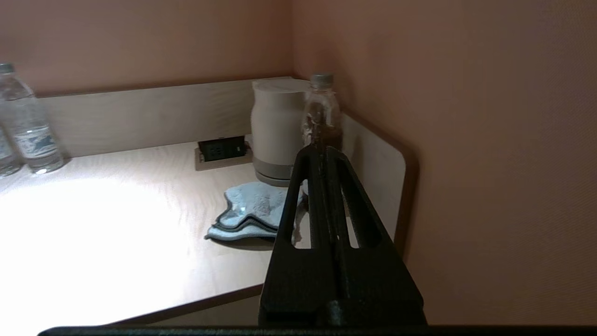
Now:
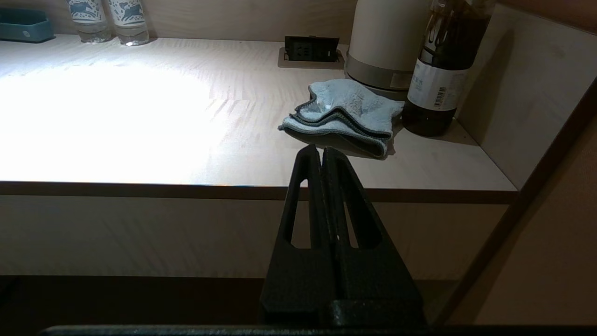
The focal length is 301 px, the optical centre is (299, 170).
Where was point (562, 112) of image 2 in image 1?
[397, 195]
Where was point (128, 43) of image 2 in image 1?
[41, 170]
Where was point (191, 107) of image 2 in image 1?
[121, 233]
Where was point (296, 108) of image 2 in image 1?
[217, 218]
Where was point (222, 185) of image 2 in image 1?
[164, 309]
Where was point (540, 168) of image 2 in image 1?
[398, 231]
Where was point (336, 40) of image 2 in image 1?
[242, 137]
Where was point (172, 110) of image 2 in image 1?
[103, 241]
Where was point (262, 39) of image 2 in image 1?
[177, 142]
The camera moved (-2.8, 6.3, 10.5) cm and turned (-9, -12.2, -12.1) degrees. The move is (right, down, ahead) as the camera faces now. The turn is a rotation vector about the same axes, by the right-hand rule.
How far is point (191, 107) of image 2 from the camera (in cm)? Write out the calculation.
In image 1: (121, 233)
Lens distortion: small
Without the rotation = (121, 233) rotated by (9, 12.2, 12.1) degrees = (197, 153)
Disparity in y = 153 - 107 = 46 px
Pixels from centre = 153 - 170 = -17 px
Depth = (focal length * move down - pixels from centre * move ahead) / disparity = (301 * 6.3 - (-17) * 10.5) / 46 = (1896.3 - (-178.5)) / 46 = 2074.8 / 46 = 45.1 cm
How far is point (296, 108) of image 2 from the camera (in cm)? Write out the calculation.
In image 1: (217, 218)
Lens distortion: small
Without the rotation = (217, 218) rotated by (9, 12.2, 12.1) degrees = (280, 159)
Disparity in y = 159 - 108 = 51 px
Pixels from centre = 159 - 170 = -11 px
Depth = (focal length * move down - pixels from centre * move ahead) / disparity = (301 * 6.3 - (-11) * 10.5) / 51 = (1896.3 - (-115.5)) / 51 = 2011.8 / 51 = 39.4 cm
